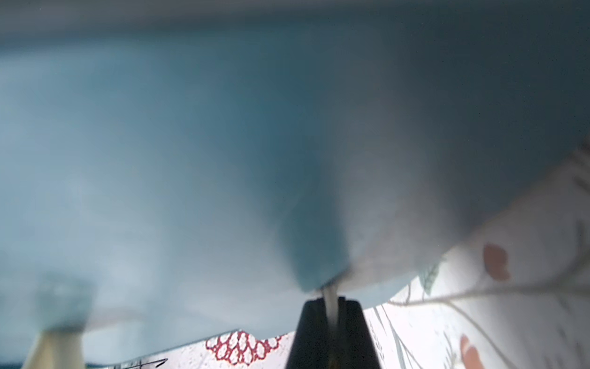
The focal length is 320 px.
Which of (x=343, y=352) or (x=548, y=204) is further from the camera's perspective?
(x=343, y=352)

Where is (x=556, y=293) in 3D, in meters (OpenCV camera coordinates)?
(0.050, 0.019, 0.057)

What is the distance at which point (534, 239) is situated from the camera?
0.194 ft

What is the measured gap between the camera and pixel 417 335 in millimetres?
150

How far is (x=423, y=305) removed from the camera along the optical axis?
132mm

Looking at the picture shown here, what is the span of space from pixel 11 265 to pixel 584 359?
0.098 meters

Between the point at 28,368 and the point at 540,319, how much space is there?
0.398ft

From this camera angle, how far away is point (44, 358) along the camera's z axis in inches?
3.74

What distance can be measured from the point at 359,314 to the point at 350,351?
0.012 m

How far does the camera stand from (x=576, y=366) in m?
0.057

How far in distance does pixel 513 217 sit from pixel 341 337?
0.160ft

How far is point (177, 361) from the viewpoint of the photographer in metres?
0.604

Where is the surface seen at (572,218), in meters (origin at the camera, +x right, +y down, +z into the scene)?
(0.047, 0.006, 0.049)

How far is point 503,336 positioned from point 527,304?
1.7cm

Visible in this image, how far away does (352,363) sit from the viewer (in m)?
0.074

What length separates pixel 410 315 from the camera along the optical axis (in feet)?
0.504

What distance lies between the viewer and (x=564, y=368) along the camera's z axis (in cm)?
6.0

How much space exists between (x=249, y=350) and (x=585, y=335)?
622 millimetres

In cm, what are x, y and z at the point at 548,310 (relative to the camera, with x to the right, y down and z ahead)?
(5.1, 2.3, 6.0)
